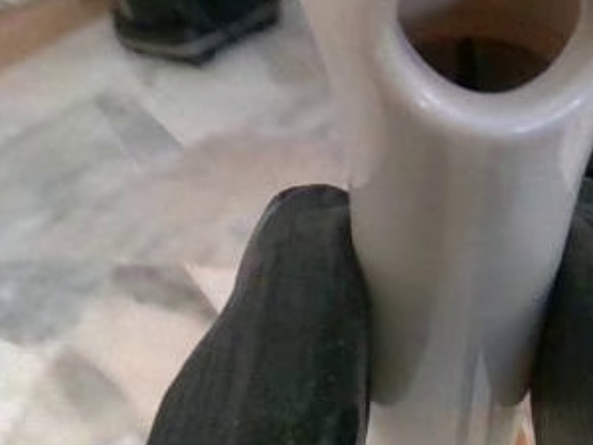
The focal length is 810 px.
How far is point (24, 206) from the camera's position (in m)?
1.315

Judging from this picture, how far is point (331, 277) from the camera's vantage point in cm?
7.5

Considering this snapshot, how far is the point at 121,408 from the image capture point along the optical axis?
102.4cm

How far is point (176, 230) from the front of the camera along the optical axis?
1.231 m

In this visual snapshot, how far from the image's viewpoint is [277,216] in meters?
0.087

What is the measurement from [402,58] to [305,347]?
0.98 inches

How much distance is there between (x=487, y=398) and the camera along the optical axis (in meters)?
0.089

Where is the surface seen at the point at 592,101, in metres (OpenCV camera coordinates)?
(0.024, -0.010, 0.062)

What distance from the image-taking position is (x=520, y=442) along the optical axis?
0.355 ft

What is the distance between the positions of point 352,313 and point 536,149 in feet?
0.074

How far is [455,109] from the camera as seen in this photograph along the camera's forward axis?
0.199ft

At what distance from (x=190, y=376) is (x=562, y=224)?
36 millimetres

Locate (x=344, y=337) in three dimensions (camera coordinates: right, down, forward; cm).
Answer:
(0.4, 1.0, 7.0)

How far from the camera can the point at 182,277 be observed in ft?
3.808

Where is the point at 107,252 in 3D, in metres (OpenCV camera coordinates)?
(-0.274, 0.042, 1.217)

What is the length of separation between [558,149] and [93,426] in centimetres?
101.8
